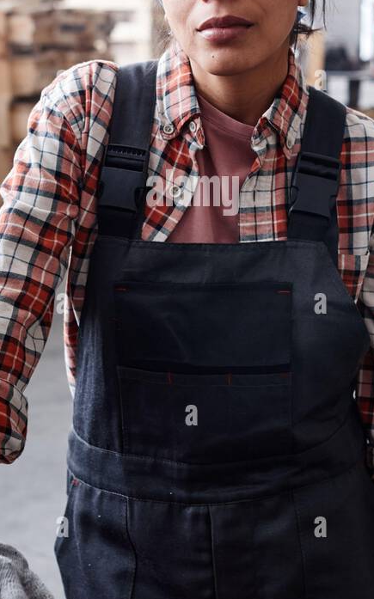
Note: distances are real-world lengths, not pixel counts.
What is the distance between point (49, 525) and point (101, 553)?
2.04 meters

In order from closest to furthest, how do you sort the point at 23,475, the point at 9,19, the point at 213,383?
the point at 213,383 < the point at 23,475 < the point at 9,19

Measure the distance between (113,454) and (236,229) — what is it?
1.11ft

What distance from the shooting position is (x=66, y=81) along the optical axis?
1445 millimetres

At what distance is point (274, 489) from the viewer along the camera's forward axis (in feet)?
4.63

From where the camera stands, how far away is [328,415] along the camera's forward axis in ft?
4.78

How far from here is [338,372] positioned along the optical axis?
1.43m

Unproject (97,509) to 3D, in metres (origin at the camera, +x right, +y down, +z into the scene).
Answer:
(-0.12, 0.28, 1.46)

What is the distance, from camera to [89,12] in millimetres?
7006

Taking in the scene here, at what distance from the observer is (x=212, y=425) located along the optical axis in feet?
4.53

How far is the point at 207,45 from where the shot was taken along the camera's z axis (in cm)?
140

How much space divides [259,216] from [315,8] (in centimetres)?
40

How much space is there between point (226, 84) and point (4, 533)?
2265 mm

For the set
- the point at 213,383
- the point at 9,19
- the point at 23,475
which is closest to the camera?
the point at 213,383

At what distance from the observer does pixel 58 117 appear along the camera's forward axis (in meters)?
1.41

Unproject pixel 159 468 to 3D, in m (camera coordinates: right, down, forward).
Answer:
(-0.04, 0.22, 1.41)

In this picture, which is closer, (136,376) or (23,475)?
(136,376)

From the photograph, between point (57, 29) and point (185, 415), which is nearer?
point (185, 415)

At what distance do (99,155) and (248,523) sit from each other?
0.52 metres

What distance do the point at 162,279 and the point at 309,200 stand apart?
216 mm

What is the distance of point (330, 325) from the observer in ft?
4.56

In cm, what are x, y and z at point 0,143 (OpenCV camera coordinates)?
(-113, -94, 651)

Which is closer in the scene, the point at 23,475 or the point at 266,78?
the point at 266,78
